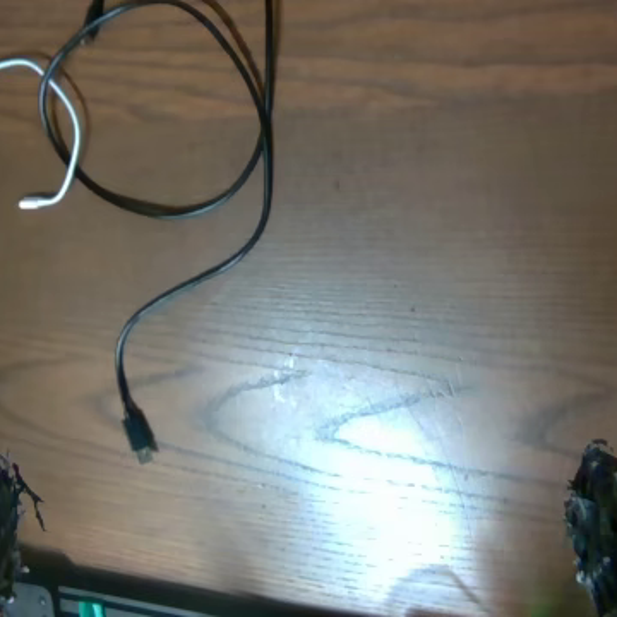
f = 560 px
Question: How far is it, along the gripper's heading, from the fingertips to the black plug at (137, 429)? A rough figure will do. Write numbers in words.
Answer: two hundred ninety-three millimetres

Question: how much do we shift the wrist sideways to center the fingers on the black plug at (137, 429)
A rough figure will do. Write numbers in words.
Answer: one hundred sixteen millimetres to the left

